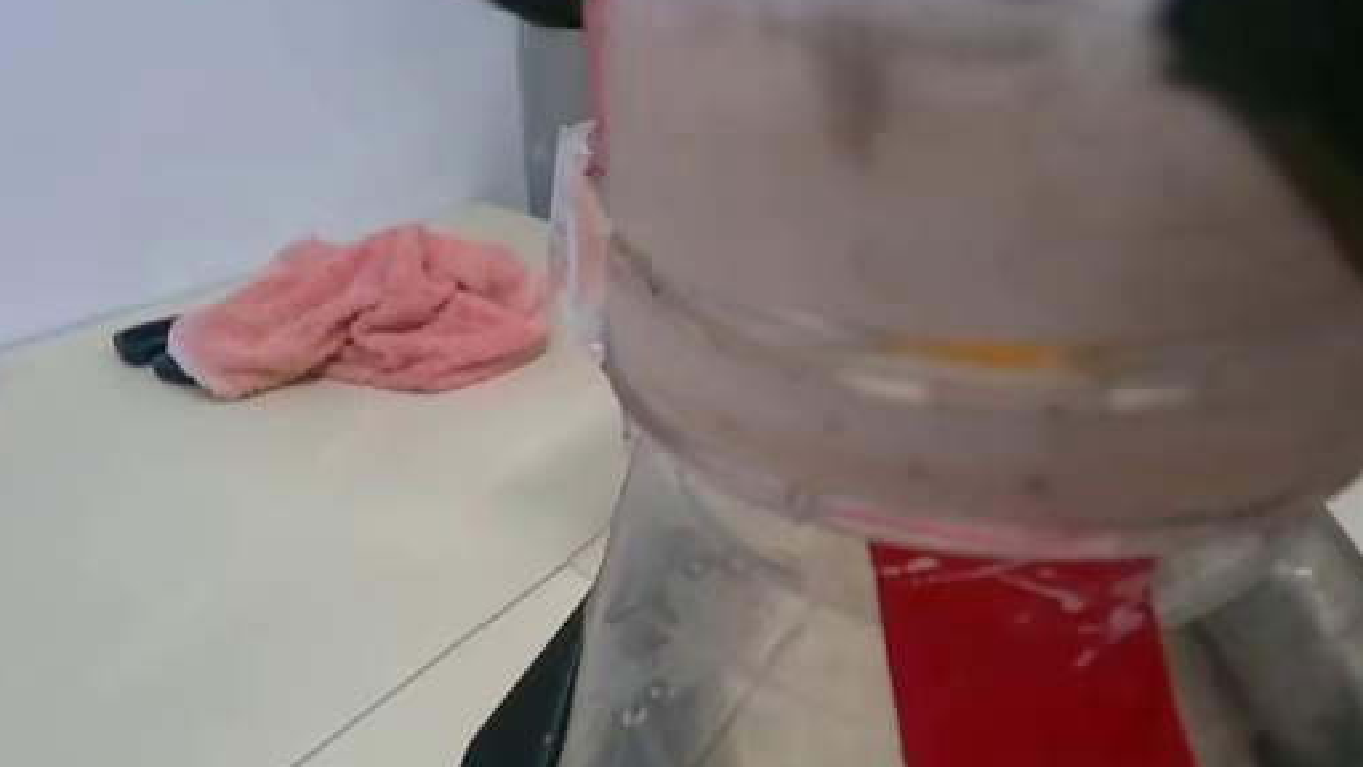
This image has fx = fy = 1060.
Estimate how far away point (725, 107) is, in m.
0.07
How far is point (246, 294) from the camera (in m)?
0.57
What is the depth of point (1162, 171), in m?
0.07
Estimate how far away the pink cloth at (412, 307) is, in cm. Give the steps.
True size ≈ 18.6 cm
Endpoints: (178, 317), (542, 303)
Size in pixels = √((542 - 178)² + (317 - 303)²) = 364 px
Depth = focal length · true size / size in pixels = 1060 · 18.6 / 364 = 54.2 cm
